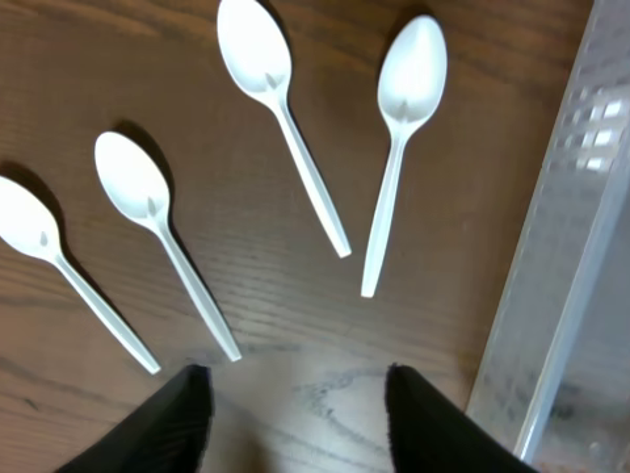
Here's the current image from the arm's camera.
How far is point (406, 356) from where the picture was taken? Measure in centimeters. Around 28.9 cm
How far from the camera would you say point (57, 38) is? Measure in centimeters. Around 25.6 cm
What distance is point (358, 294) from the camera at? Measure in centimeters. Around 28.2 cm
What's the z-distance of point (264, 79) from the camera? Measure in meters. Around 0.251 m
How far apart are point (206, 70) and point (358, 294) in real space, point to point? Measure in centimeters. Around 17.1 cm
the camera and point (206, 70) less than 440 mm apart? Yes
